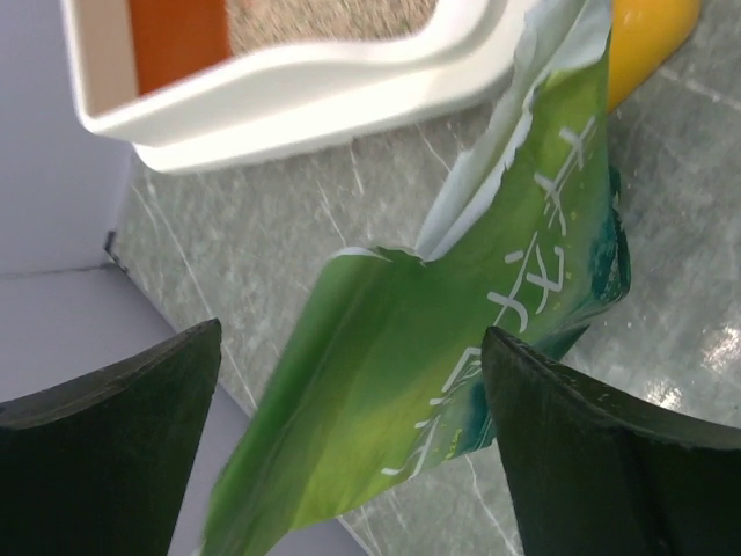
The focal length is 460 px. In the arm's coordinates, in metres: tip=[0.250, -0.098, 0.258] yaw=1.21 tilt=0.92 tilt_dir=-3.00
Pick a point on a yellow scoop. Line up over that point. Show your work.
Yellow scoop: at (650, 28)
Going straight down, the gripper lands at: (351, 334)
Error right in the picture ≈ 0.072 m
Error up in the picture ≈ 0.158 m
Picture right, in the arm's axes = (cos(yaw), sin(yaw)) = (cos(1.21), sin(1.21)) = (0.353, 0.936)
Picture up, in the arm's axes = (-sin(yaw), cos(yaw)) = (-0.936, 0.353)
Move = error right × picture right + error up × picture up = 0.072 × (0.353, 0.936) + 0.158 × (-0.936, 0.353) = (-0.122, 0.123) m
Goal = tip + move = (0.250, -0.098) + (-0.122, 0.123) = (0.128, 0.025) m
Length of the move = √((-0.122)² + 0.123²) = 0.173 m
Lined up already (within 0.02 m)? 0.173 ≥ 0.02, so no
